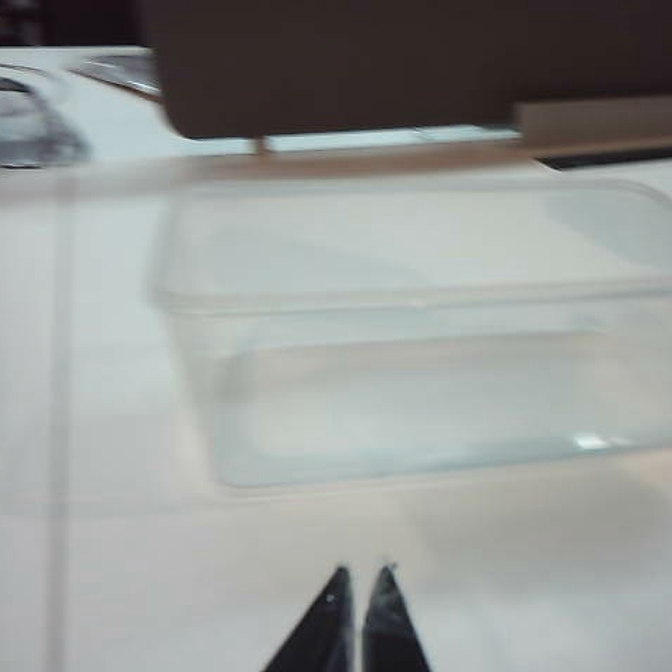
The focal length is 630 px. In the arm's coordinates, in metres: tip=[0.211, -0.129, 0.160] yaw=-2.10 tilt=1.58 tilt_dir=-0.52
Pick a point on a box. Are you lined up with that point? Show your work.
Box: at (444, 329)
Going straight down, the gripper lands: below the image
Offset right in the image ~ 0.023 m
Offset up in the image ~ 0.321 m
Image right, in the arm's axes = (cos(yaw), sin(yaw)) = (cos(-2.10), sin(-2.10)) = (-0.505, -0.863)
Image up, in the arm's axes = (-sin(yaw), cos(yaw)) = (0.863, -0.505)
Move = offset right * image right + offset up * image up = 0.023 * (-0.505, -0.863) + 0.321 * (0.863, -0.505) = (0.265, -0.182) m
Target = tip + move = (0.211, -0.129) + (0.265, -0.182) = (0.476, -0.311) m
Distance to move = sqrt(0.265**2 + (-0.182)**2) = 0.321 m
Lined up (within 0.02 m)? 0.321 >= 0.02, so no
